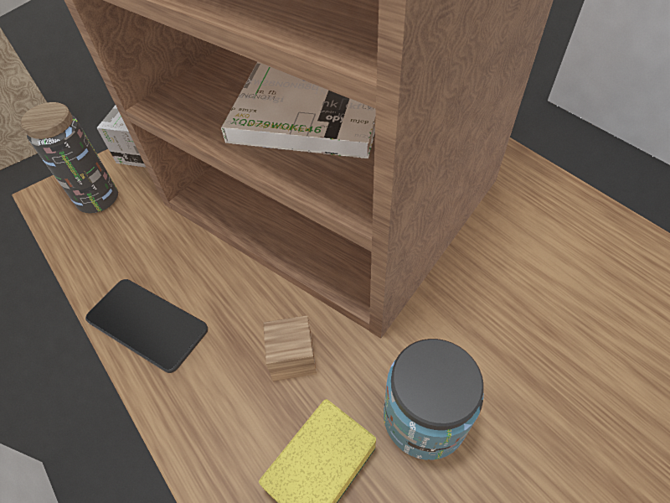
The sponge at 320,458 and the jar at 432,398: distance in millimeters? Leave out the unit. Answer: 126
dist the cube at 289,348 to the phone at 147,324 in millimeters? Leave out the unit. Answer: 192
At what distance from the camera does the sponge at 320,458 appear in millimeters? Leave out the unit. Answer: 442
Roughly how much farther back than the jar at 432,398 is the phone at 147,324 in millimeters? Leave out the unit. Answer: 166
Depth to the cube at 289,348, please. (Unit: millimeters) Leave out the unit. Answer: 495
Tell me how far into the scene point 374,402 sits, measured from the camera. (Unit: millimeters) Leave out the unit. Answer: 506
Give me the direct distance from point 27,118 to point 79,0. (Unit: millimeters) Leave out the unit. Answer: 200
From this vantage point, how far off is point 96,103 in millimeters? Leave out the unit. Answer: 2121
